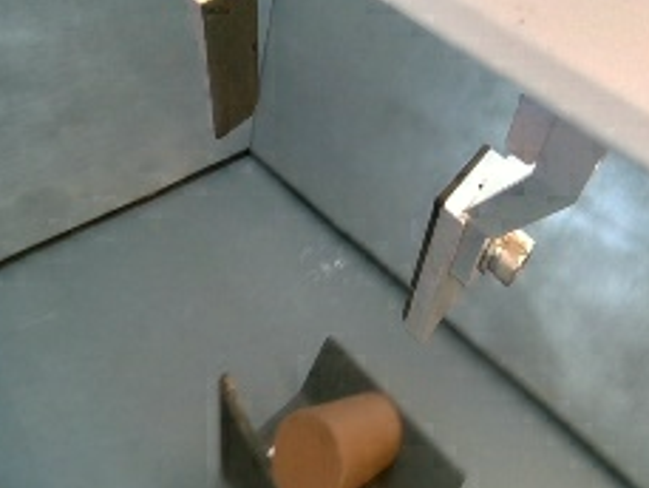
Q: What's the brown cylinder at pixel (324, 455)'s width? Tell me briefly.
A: Maybe 0.047 m.
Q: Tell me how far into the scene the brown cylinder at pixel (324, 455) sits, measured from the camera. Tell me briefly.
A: Around 0.219 m.
